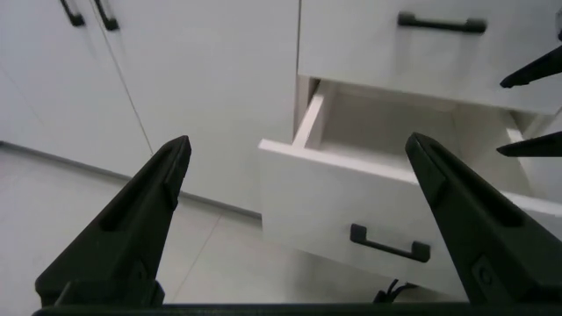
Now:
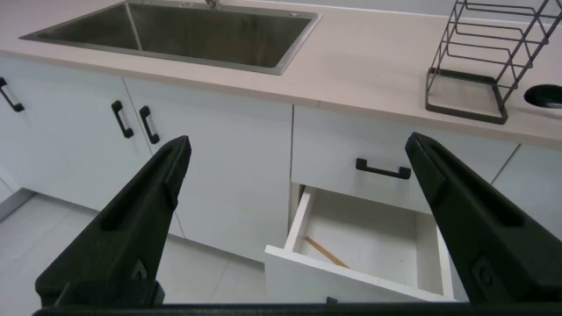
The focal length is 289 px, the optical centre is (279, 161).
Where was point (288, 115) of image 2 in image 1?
out of view
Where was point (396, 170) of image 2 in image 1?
[458, 23]
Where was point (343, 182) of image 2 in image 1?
[374, 60]
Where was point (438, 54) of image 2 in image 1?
out of view
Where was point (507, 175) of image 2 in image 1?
out of view
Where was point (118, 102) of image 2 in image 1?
out of view
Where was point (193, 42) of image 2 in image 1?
out of view
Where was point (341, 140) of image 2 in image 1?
out of view
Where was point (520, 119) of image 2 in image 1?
out of view
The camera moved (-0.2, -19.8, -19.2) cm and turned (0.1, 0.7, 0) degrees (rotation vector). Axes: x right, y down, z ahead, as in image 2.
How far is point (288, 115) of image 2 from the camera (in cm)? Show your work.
Same point in image 1: out of view, so can't triangulate
Estimated depth ≈ 55.9 cm
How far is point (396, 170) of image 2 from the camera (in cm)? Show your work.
Same point in image 1: (458, 23)
Lens distortion: small
With the camera's turn undone = (458, 23) rotated by (-0.1, -0.7, 0) degrees = (453, 25)
Shift in y = 25 - 170 = -145 px
Pixels from centre = 25 - 161 = -136 px
Depth = (focal length * move down - pixels from centre * move ahead) / shift = (289 * (-19.8) - (-136) * (-19.2)) / (-145) = (-5722.2 - 2611.2) / (-145) = -8333.4 / (-145) = 57.5 cm
